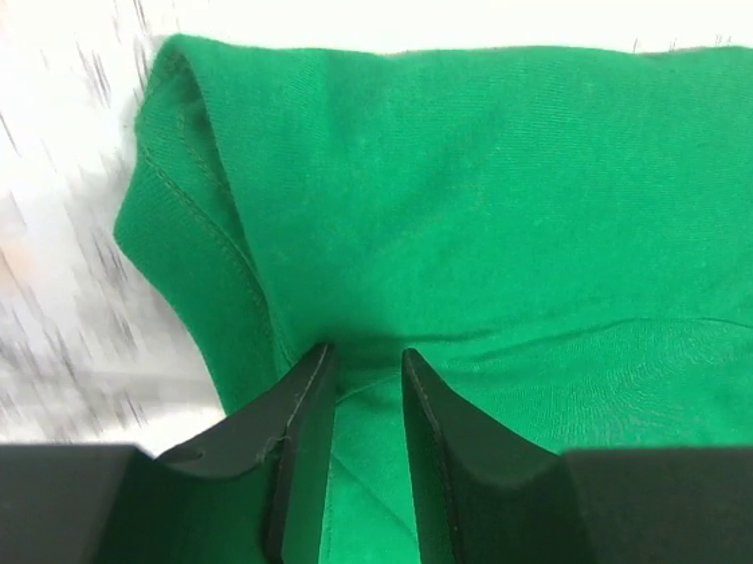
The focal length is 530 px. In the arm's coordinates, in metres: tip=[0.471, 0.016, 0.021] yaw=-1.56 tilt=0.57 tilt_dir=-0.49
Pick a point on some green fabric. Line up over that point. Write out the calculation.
Green fabric: at (575, 224)
Where the gripper would land: (362, 354)
Gap right in the image ≈ 0.061 m
Gap up in the image ≈ 0.035 m
Image right, in the arm's axes = (cos(yaw), sin(yaw)) = (cos(-1.56), sin(-1.56)) = (0.011, -1.000)
Image up, in the arm's axes = (-sin(yaw), cos(yaw)) = (1.000, 0.011)
Move = gap right × image right + gap up × image up = 0.061 × (0.011, -1.000) + 0.035 × (1.000, 0.011) = (0.036, -0.061) m
Goal = tip + move = (0.471, 0.016) + (0.036, -0.061) = (0.507, -0.045) m
Length of the move = √(0.036² + (-0.061)²) = 0.071 m
Already lined up (within 0.02 m)? 0.071 ≥ 0.02, so no
